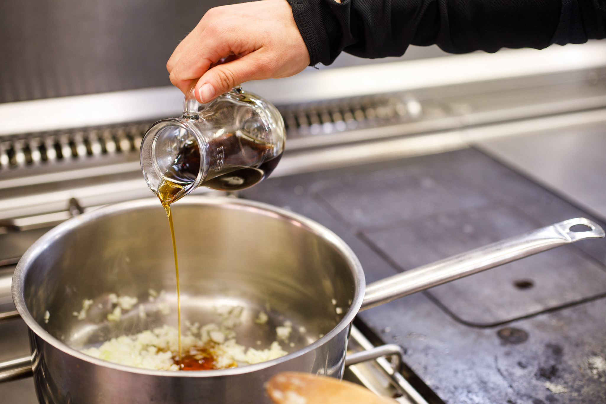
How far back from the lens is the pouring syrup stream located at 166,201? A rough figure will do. 60 cm
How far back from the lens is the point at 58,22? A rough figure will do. 71 cm
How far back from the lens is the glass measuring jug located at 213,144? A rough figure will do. 57 cm
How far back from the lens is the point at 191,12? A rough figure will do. 76 cm
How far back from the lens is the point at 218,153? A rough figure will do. 57 cm
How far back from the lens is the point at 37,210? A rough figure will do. 76 cm
